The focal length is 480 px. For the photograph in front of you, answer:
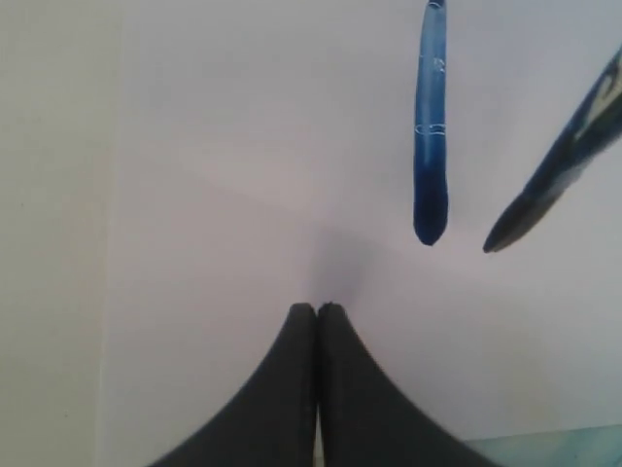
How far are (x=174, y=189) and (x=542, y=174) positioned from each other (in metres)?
0.129

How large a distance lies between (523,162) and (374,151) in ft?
0.183

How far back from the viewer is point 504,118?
0.180 metres

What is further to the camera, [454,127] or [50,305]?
[454,127]

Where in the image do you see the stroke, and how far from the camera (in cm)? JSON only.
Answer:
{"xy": [431, 146], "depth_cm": 16.9}

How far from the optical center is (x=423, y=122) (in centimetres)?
17.2

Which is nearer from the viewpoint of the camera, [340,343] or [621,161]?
[340,343]

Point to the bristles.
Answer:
[558, 164]

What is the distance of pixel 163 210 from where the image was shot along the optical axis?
146 mm

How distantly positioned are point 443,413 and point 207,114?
0.387 ft

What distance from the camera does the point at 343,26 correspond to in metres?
0.180

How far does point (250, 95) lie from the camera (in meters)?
0.164

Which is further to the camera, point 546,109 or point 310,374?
point 546,109

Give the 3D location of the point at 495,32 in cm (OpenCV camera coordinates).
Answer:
(7.4, -7.1, 19.2)

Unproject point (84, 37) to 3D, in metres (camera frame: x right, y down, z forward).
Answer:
(-0.074, -0.057, 0.160)

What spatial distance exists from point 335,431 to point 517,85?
162 millimetres

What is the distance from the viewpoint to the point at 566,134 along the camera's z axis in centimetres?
18.2

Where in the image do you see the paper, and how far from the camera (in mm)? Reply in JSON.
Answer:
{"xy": [243, 196], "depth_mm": 152}

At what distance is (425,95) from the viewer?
6.93 inches

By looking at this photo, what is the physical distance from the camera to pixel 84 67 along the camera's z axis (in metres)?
0.156
